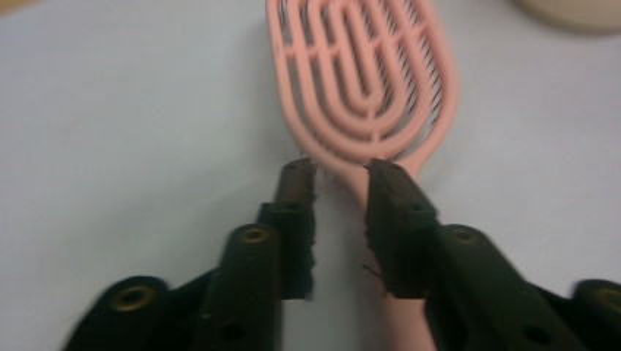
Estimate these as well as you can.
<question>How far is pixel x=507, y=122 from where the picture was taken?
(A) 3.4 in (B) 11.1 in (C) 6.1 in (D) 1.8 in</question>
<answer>(C)</answer>
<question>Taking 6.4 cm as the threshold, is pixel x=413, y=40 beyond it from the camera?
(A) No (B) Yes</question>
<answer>(B)</answer>
